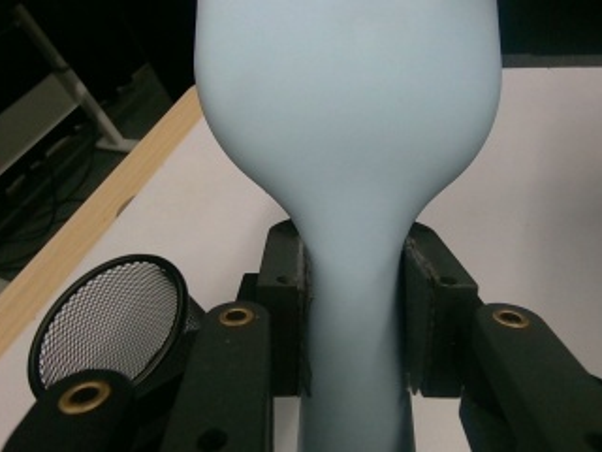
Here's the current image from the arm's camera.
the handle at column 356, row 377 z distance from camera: 8.6 centimeters
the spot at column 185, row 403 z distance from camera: 5.2 centimeters
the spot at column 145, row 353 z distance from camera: 27.5 centimeters
